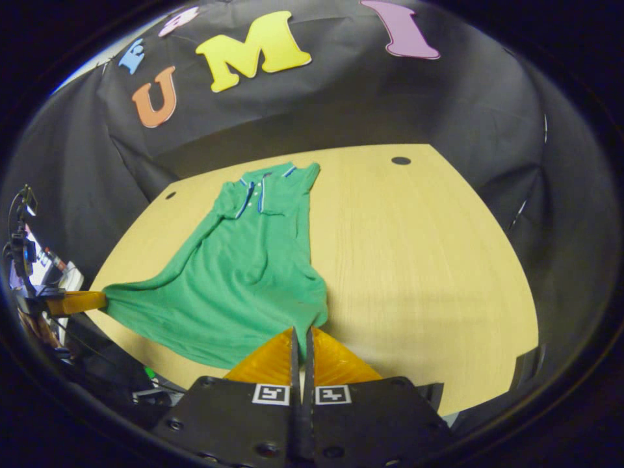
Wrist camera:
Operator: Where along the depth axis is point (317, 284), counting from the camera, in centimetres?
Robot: I'd estimate 27.5 cm.
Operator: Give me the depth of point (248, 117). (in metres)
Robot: About 0.556 m from the camera.
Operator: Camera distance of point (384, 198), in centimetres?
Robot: 39.9 cm.
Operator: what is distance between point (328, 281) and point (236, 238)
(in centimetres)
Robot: 21.0 cm
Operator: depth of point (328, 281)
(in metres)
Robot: About 0.286 m.
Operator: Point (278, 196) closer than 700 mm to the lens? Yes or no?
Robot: yes
